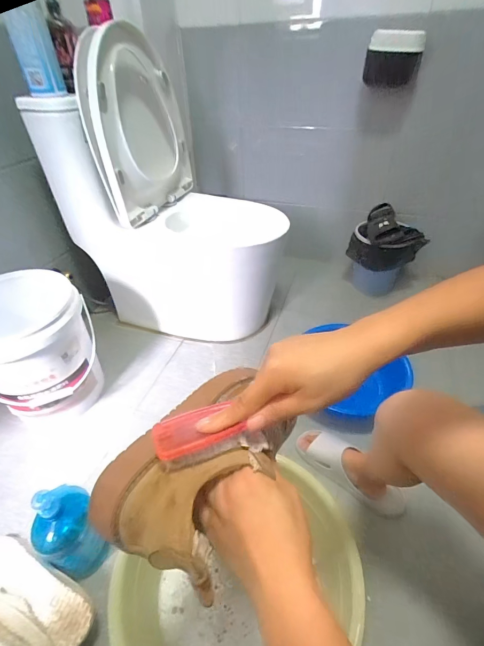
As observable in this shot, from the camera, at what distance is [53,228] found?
1.06 metres

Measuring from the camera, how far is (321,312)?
1279 mm

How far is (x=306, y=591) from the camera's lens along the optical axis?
0.23m

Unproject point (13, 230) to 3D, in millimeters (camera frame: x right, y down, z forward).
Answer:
(-705, -286, 1008)

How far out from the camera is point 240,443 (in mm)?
292

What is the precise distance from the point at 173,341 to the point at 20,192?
63.9 centimetres

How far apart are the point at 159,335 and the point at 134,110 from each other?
712 millimetres

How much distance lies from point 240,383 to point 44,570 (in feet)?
1.80

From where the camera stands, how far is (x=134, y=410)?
96.2cm

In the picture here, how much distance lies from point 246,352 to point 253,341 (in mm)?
54

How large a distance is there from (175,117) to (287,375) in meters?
1.10

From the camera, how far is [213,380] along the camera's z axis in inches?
15.34

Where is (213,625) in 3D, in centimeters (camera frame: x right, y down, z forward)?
(-5.1, 53.8, 58.2)

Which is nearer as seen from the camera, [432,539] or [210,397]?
[210,397]

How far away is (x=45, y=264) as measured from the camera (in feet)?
3.60

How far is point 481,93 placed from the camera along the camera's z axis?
0.99 m

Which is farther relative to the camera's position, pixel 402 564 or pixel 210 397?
pixel 402 564

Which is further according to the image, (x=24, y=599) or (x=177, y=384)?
(x=177, y=384)

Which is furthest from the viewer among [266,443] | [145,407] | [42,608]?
[145,407]

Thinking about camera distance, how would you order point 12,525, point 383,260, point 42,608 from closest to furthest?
point 42,608 → point 12,525 → point 383,260

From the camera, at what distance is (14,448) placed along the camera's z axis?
87.6 centimetres

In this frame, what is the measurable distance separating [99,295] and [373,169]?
46.99 inches

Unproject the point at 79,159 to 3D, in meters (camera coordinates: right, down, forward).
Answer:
(-0.441, -0.442, 0.886)
